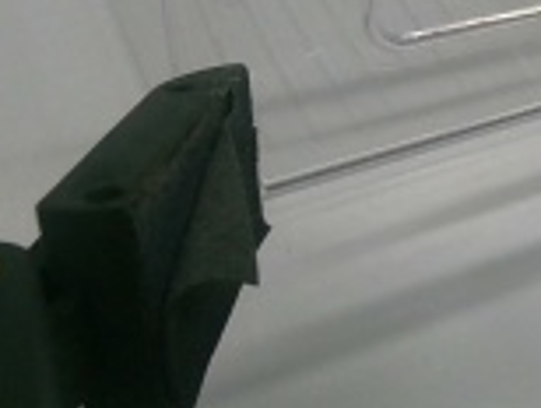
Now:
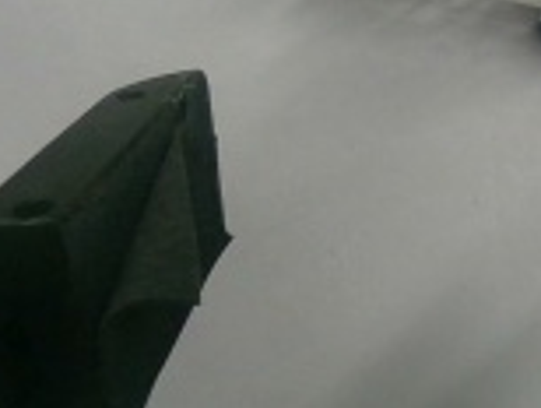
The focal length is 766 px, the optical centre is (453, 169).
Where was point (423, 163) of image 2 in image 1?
out of view
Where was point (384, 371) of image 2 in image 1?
out of view
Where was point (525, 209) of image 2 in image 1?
out of view
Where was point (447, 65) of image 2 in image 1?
out of view
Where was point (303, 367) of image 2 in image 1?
out of view
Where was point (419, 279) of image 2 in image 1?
out of view
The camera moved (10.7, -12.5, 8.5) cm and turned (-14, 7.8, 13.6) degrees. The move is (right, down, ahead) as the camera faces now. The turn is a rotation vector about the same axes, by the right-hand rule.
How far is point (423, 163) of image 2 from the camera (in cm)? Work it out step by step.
In image 1: out of view, so can't triangulate
Estimated depth ≈ 16.3 cm
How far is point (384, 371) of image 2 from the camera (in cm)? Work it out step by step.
In image 1: out of view, so can't triangulate
Estimated depth ≈ 14.2 cm
